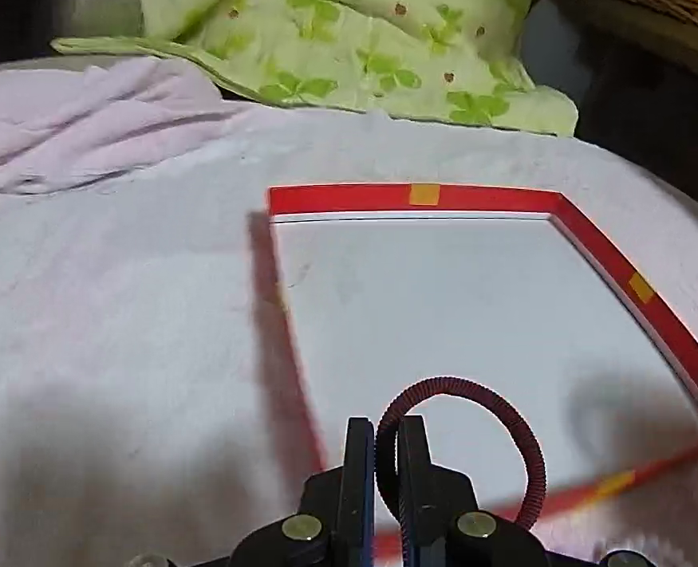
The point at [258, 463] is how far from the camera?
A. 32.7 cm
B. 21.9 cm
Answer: B.
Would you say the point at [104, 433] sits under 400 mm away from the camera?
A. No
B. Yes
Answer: B.
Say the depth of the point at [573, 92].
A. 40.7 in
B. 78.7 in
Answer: A.
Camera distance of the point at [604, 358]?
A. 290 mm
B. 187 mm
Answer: A.
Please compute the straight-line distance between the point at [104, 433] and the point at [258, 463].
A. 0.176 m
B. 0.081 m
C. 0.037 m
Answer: B.
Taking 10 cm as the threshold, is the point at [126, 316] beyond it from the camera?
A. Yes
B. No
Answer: A.
